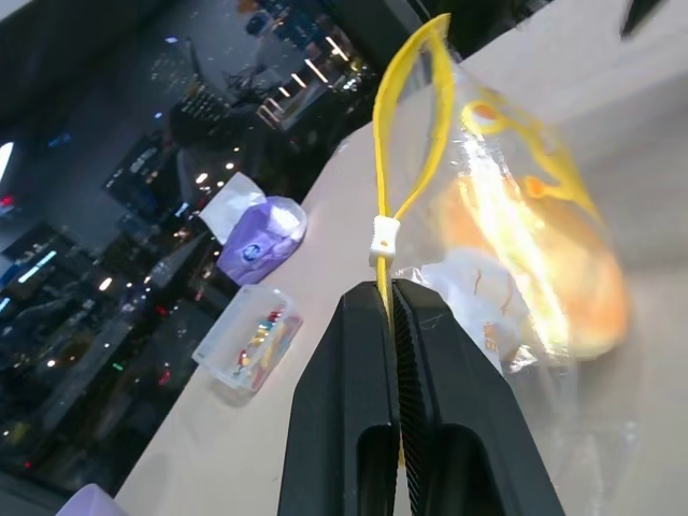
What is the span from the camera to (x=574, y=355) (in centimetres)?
14.7

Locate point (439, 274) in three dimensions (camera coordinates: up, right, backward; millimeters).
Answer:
(-5, 30, -138)

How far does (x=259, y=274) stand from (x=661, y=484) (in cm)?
51.9

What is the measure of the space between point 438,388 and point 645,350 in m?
0.150

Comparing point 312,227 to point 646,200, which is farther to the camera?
point 312,227

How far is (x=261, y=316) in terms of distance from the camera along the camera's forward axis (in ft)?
1.619

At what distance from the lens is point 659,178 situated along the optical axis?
0.219 m

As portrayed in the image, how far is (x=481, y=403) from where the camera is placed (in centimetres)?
6.3

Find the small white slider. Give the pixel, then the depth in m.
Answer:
(382,244), 0.103 m

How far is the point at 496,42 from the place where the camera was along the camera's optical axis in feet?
1.828

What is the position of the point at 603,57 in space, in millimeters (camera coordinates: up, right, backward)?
(162, 206, -336)

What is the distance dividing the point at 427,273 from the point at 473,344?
0.064m

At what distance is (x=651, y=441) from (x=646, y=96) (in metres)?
0.222

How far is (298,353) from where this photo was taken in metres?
0.392

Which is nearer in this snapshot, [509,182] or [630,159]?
[509,182]

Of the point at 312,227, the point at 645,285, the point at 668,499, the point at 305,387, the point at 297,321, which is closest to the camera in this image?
the point at 305,387

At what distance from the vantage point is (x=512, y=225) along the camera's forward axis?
6.03 inches

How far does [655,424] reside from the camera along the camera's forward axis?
0.496 ft
